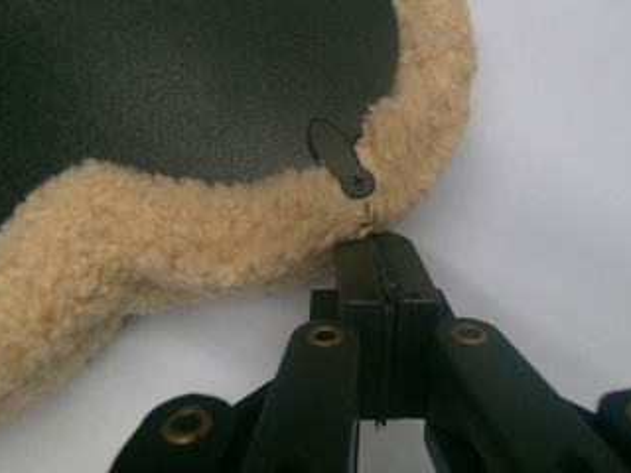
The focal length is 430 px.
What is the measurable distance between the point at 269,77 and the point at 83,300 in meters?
0.08

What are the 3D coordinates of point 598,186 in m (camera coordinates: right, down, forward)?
(0.098, -0.017, 0.144)

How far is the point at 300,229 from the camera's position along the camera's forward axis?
10.3 cm

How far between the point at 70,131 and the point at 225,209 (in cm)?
4.9

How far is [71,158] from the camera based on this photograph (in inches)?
4.50

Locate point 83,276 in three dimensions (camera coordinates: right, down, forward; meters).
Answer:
(-0.052, 0.009, 0.098)

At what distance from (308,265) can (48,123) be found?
7.9cm

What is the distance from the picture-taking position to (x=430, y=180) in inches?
4.38

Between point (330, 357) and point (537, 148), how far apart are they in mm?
120

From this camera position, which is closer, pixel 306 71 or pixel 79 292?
pixel 79 292

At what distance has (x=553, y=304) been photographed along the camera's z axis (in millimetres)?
133

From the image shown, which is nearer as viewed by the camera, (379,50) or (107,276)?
(107,276)

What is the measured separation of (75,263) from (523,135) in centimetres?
14.2

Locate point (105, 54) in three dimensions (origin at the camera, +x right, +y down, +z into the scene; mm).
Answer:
(-59, -51, 122)

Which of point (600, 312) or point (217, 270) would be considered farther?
point (600, 312)

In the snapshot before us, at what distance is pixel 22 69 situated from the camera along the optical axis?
0.394 feet

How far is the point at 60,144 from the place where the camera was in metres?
0.12

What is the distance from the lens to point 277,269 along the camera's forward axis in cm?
10.2

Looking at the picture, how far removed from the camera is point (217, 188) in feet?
0.36

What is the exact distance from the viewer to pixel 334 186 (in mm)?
107

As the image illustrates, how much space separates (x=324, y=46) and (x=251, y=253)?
6.9cm
